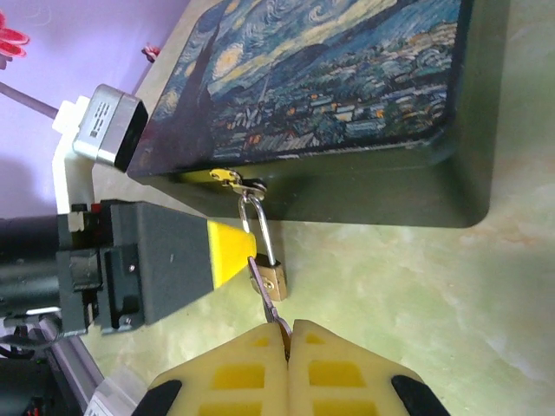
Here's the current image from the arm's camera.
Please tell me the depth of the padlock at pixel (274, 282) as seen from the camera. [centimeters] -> 21.8 cm or so.
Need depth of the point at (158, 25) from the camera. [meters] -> The point at (158, 25) sits about 0.716 m away.
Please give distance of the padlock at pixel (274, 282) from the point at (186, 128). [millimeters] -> 122 mm
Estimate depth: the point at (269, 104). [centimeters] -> I'd say 18.5 cm.
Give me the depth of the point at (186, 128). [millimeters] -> Estimated at 236 mm.
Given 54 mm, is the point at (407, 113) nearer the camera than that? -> No
